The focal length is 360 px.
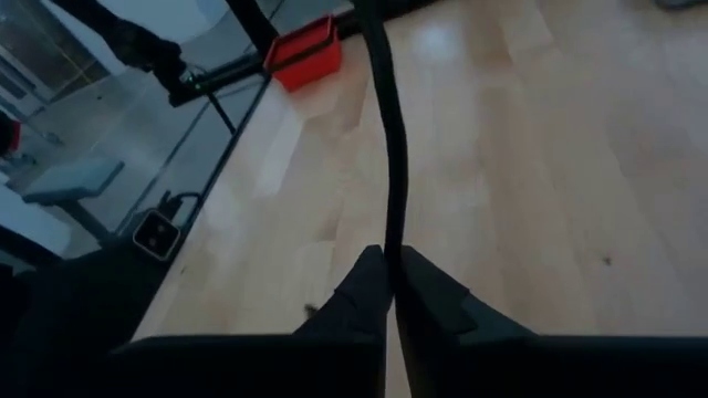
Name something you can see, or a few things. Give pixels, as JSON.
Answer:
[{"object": "cord", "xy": [389, 237]}]

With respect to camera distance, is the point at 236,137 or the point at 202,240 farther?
the point at 236,137

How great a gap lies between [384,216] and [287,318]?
0.11m

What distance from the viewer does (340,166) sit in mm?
375

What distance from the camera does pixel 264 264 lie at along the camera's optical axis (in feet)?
1.06

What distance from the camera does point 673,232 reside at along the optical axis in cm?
20.1

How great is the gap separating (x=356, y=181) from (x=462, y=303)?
281 mm

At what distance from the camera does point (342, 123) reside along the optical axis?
0.43 m

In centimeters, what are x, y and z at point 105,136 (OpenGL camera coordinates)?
(-247.4, 63.3, -352.2)

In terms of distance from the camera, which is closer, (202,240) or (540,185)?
(540,185)

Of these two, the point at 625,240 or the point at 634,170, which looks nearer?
the point at 625,240

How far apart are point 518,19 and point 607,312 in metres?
0.36

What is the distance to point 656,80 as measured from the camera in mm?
277

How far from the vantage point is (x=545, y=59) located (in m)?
0.35

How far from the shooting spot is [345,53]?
0.57 metres

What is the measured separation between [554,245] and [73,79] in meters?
5.78

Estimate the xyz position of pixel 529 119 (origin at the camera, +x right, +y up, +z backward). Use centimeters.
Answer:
(14.7, 6.9, -30.7)

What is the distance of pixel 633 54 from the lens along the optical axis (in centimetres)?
30.7
